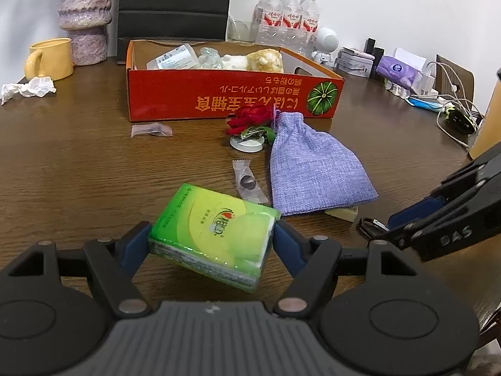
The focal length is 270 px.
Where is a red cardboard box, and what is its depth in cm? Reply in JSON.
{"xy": [164, 94], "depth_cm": 33.3}
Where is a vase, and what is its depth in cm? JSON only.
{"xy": [85, 0], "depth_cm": 47.7}
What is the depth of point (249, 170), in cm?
26.4
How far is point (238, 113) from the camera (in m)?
0.306
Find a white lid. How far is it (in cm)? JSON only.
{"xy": [254, 145], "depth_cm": 30.8}
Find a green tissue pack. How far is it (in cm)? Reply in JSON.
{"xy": [217, 234], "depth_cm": 14.0}
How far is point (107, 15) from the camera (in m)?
0.539
